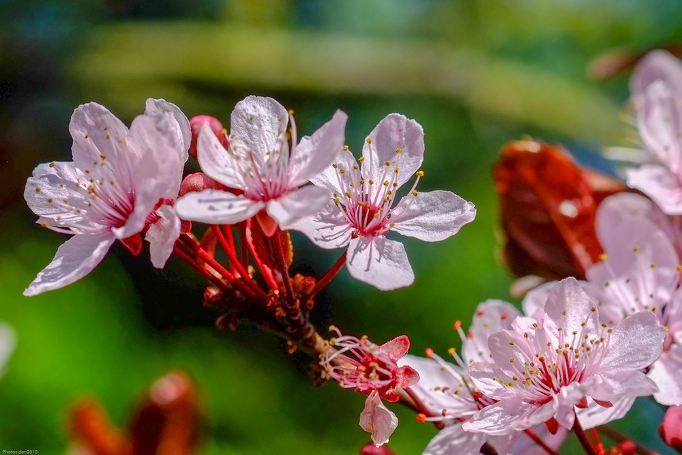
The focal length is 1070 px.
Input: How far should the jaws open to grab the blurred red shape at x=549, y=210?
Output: 0.021 meters
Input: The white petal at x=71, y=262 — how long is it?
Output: 0.012 meters
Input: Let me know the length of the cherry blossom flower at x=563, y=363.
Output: 0.025 meters
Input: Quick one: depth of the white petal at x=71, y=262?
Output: 0.116 meters
